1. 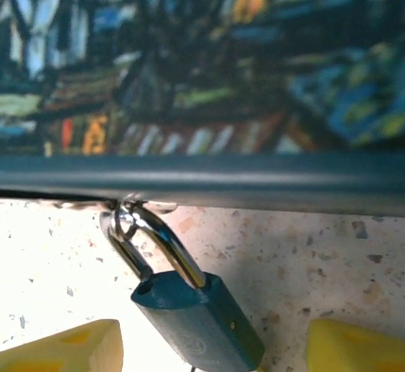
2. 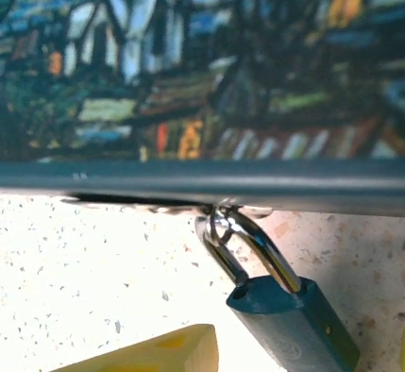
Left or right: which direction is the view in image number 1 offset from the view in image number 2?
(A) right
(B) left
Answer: (A) right
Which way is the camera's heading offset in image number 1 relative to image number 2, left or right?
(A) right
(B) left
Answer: (A) right
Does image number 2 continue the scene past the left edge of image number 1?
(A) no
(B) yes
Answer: (B) yes
